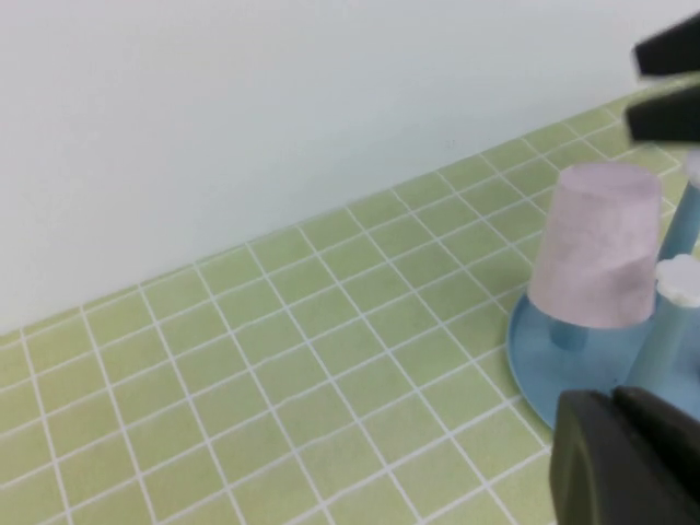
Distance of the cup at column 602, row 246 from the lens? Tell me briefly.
43.3 centimetres from the camera.

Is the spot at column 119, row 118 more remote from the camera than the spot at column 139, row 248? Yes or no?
no

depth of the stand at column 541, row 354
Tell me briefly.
Maybe 54.4 centimetres.

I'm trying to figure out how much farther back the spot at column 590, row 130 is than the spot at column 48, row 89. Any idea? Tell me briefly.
About 28.2 centimetres.

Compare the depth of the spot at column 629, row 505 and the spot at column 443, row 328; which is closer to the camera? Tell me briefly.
It's the spot at column 629, row 505.

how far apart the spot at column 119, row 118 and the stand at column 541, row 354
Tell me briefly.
Roughly 38.7 centimetres in a straight line.

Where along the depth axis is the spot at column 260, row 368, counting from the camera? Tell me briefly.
55.9 centimetres or so.

